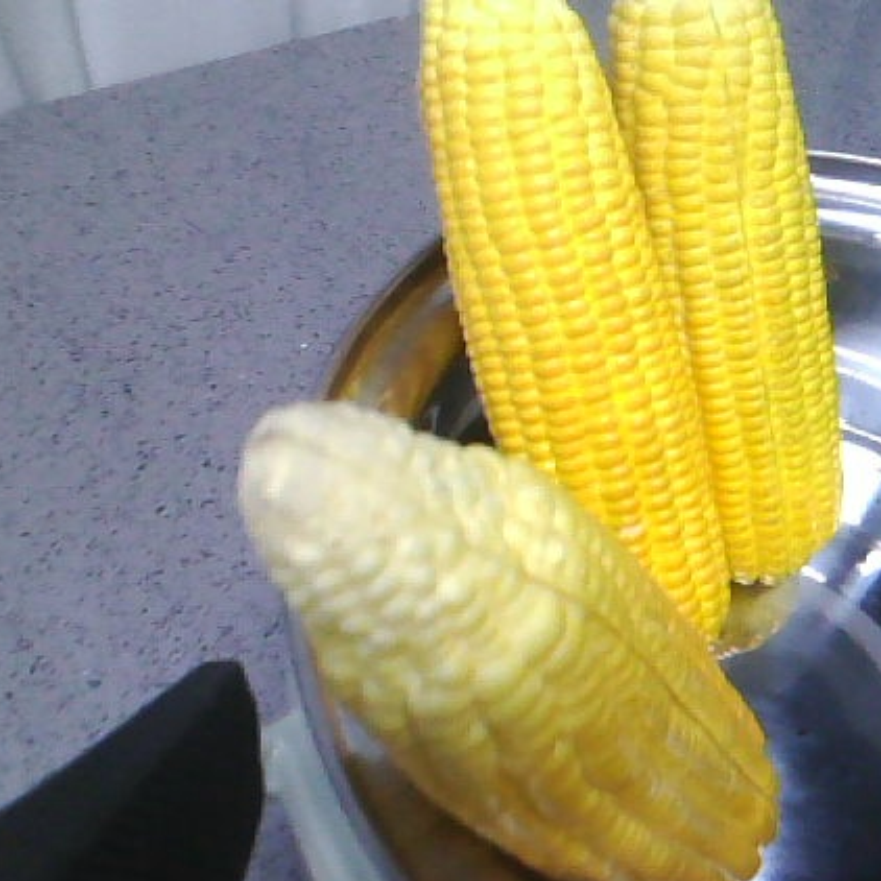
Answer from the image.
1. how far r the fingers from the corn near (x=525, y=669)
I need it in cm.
1.5 cm
